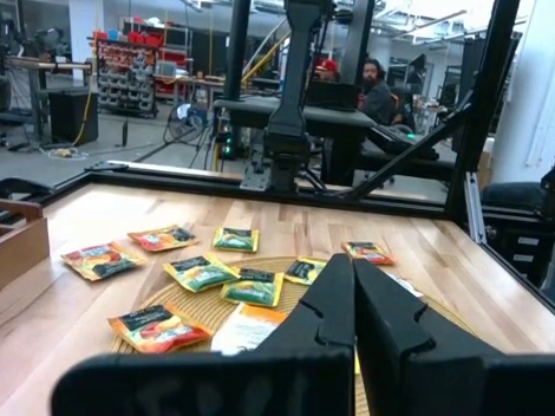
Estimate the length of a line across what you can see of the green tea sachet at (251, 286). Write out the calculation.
Physical size ≈ 6.1 cm
Edges: (229, 283), (280, 291)
Size in pixels = sqrt((280 - 229)^2 + (291 - 283)^2) = 52 px
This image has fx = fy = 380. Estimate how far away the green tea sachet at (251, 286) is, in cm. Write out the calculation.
Depth = focal length * physical size / size in pixels = 380 * 6.1 / 52 = 44.6 cm
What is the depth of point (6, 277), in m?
0.405
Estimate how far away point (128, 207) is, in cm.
65.1
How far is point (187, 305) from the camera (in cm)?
40.1
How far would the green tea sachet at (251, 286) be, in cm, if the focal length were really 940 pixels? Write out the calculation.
Depth = focal length * physical size / size in pixels = 940 * 6.1 / 52 = 110.3 cm
